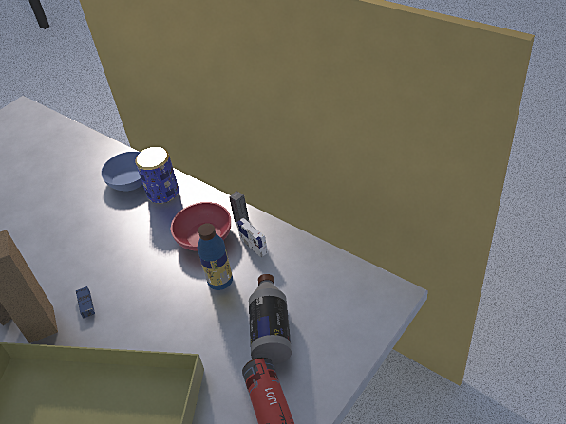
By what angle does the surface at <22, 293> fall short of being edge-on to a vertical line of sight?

About 0°.

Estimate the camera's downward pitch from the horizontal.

About 45°.

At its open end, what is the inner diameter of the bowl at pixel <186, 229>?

About 0.119 metres.

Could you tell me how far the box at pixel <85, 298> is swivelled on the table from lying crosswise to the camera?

About 67°.

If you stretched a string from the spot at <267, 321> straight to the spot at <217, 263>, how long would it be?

About 0.158 metres.

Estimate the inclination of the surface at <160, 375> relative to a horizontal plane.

About 0°.

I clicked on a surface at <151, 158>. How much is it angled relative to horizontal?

About 0°.

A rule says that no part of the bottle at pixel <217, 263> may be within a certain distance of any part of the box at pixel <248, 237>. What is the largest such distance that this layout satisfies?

About 0.067 metres.

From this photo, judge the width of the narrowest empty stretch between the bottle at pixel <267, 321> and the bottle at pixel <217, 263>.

About 0.062 metres.

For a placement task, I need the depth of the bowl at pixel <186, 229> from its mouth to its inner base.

About 0.035 metres.

